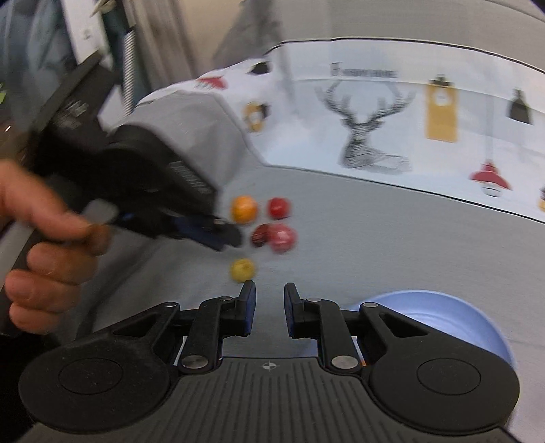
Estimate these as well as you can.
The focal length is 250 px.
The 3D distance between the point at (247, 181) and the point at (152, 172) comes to 306 millimetres.
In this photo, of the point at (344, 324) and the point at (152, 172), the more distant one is the point at (152, 172).
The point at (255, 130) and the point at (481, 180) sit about 413 millimetres from each other.
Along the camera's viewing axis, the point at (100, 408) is 32 millimetres out.
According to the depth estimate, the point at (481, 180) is 302 millimetres from the camera.
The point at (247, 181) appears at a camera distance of 434 millimetres.
